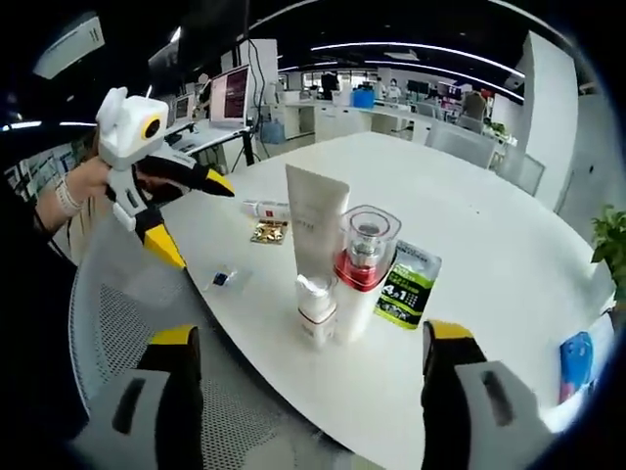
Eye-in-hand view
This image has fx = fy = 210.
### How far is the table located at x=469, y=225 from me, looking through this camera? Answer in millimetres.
~387 millimeters

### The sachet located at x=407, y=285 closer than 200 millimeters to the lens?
nope

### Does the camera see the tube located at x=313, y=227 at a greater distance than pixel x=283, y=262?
nope

